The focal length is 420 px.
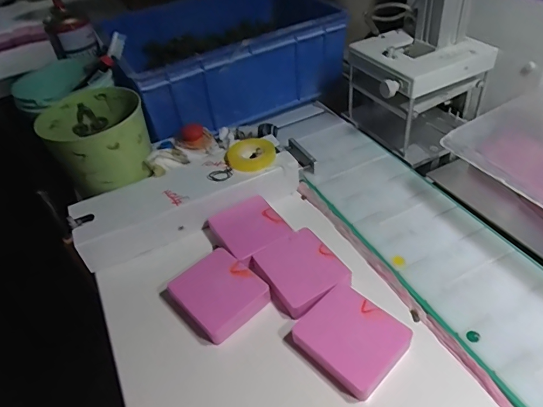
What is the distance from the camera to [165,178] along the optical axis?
494 millimetres

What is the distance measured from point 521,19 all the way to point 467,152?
217 millimetres

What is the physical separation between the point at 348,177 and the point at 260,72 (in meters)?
0.216

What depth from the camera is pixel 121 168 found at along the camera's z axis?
19.17 inches

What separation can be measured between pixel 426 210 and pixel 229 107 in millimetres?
331

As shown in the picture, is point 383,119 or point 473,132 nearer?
point 473,132

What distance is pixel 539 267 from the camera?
1.281 ft

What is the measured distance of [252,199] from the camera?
477 mm

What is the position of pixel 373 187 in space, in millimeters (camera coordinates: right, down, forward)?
(122, -19, 494)

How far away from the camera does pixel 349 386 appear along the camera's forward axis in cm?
32.2

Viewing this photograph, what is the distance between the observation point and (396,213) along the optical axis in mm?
456

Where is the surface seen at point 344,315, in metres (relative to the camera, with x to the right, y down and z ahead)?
(0.063, 0.096, 0.359)

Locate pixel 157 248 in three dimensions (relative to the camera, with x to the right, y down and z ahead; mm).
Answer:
(-128, 50, 470)

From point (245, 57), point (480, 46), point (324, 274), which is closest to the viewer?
point (324, 274)

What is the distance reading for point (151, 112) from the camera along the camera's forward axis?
1.860 feet

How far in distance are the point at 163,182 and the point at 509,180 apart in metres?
0.357

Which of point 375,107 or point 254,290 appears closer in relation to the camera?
point 254,290

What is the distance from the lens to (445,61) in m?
0.485

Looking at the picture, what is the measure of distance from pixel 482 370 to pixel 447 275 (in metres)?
0.091

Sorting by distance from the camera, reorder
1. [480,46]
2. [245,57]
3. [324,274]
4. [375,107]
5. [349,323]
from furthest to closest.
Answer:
[375,107]
[245,57]
[480,46]
[324,274]
[349,323]

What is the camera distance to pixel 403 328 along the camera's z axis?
343mm

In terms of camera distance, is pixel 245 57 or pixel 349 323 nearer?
pixel 349 323

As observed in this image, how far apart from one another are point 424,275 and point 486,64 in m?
0.286
